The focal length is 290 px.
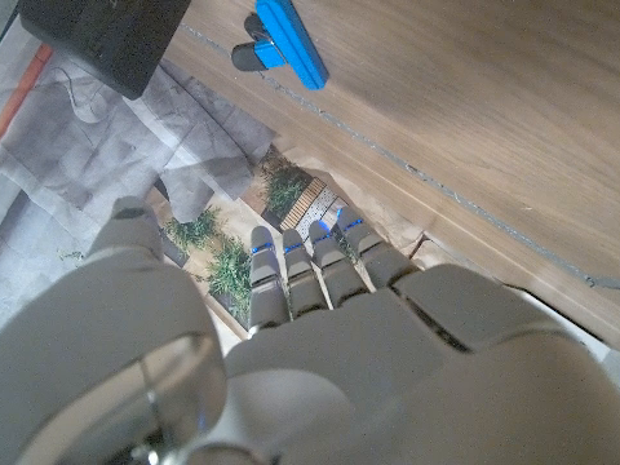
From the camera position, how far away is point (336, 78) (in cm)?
22.5

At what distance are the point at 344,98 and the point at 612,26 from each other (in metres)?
0.18

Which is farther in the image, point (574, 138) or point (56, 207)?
point (56, 207)

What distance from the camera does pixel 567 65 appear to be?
0.353 ft

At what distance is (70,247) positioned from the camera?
2.255ft

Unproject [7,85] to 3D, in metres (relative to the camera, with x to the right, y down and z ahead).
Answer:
(-0.758, -0.337, 0.710)

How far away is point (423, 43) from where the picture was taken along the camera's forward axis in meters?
0.14

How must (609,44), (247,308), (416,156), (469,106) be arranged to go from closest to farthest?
1. (609,44)
2. (469,106)
3. (416,156)
4. (247,308)

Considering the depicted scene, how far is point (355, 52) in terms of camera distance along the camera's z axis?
0.592 feet

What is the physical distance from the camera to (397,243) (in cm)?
55.5

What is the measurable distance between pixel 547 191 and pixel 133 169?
747 mm

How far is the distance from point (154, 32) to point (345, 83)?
0.15 meters

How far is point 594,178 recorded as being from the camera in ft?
0.49

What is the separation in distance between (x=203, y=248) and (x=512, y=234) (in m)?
0.52

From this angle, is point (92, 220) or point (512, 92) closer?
point (512, 92)

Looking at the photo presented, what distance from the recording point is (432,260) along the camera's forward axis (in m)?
0.55

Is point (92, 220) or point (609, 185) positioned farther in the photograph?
point (92, 220)

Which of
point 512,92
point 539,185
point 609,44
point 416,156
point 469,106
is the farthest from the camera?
point 416,156

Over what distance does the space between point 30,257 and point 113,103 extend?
407 mm

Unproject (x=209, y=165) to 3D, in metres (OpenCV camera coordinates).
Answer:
(-0.221, -0.134, 0.633)

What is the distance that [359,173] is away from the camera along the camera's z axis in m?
0.46

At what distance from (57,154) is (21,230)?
0.20 meters

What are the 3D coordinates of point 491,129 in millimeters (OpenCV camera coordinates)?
(101, -53, 166)
